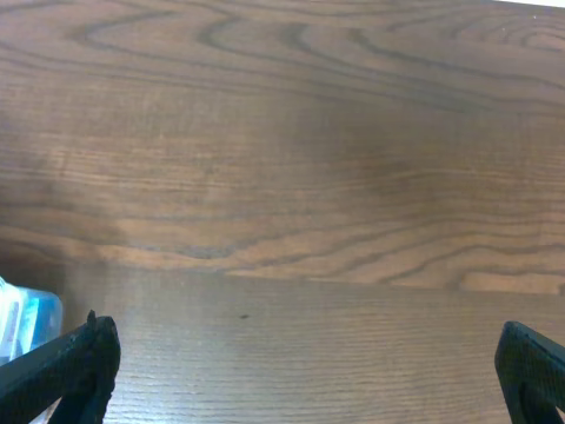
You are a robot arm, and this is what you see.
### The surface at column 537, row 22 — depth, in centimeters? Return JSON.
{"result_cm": 43.7}

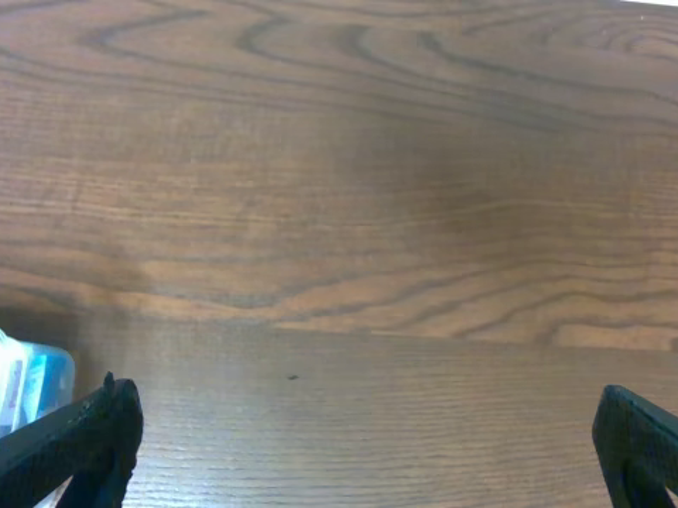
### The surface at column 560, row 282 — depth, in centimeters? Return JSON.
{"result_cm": 36.8}

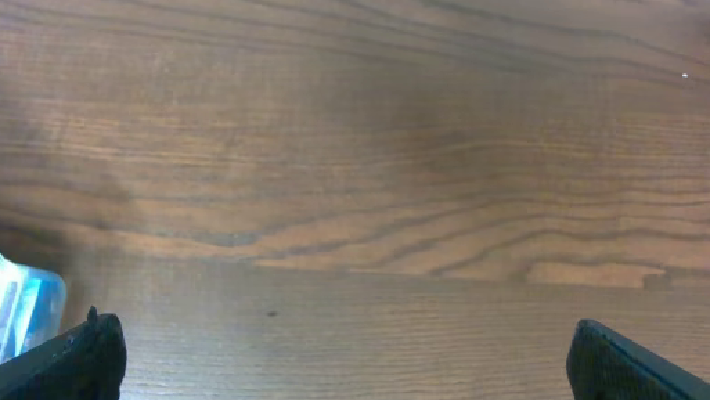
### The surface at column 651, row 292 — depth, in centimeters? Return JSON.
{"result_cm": 37.7}

